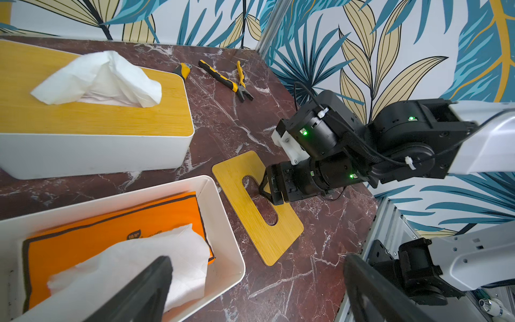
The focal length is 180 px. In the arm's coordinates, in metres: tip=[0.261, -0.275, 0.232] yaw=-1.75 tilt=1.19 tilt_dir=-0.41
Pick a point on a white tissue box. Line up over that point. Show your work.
White tissue box: pixel (226, 271)
Going straight down, the gripper lands at: (193, 286)
Error right in the picture ≈ 0.041 m
Error up in the picture ≈ 0.019 m
Picture right, in the arm's axes = (cos(yaw), sin(yaw)) = (cos(-1.75), sin(-1.75)) = (-0.178, -0.984)
Picture up, in the arm's axes = (-sin(yaw), cos(yaw)) = (0.984, -0.178)
Move = error right · picture right + error up · picture up = 0.041 · (-0.178, -0.984) + 0.019 · (0.984, -0.178) = (0.011, -0.044) m
Target = tip + move = (0.261, -0.275) + (0.011, -0.044) = (0.272, -0.319) m
Distance to move = √(0.011² + (-0.044)²) = 0.045 m
Lined up to begin with (within 0.02 m)? 0.045 ≥ 0.02, so no
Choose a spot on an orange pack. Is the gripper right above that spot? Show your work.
Orange pack: pixel (67, 245)
Going straight down, the gripper lands at: (193, 286)
Error right in the picture ≈ -0.120 m
Error up in the picture ≈ 0.026 m
Picture right, in the arm's axes = (cos(yaw), sin(yaw)) = (cos(-1.75), sin(-1.75)) = (-0.178, -0.984)
Picture up, in the arm's axes = (-sin(yaw), cos(yaw)) = (0.984, -0.178)
Move = error right · picture right + error up · picture up = -0.120 · (-0.178, -0.984) + 0.026 · (0.984, -0.178) = (0.047, 0.113) m
Target = tip + move = (0.261, -0.275) + (0.047, 0.113) = (0.308, -0.162) m
Distance to move = √(0.047² + 0.113²) = 0.122 m
Lined up (within 0.02 m)? 0.122 ≥ 0.02, so no
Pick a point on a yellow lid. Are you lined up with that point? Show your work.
Yellow lid: pixel (108, 115)
Going straight down, the gripper lands at: (193, 286)
Error right in the picture ≈ -0.143 m
Error up in the picture ≈ 0.160 m
Picture right, in the arm's axes = (cos(yaw), sin(yaw)) = (cos(-1.75), sin(-1.75)) = (-0.178, -0.984)
Picture up, in the arm's axes = (-sin(yaw), cos(yaw)) = (0.984, -0.178)
Move = error right · picture right + error up · picture up = -0.143 · (-0.178, -0.984) + 0.160 · (0.984, -0.178) = (0.183, 0.112) m
Target = tip + move = (0.261, -0.275) + (0.183, 0.112) = (0.444, -0.163) m
Distance to move = √(0.183² + 0.112²) = 0.215 m
Lined up (within 0.02 m)? 0.215 ≥ 0.02, so no
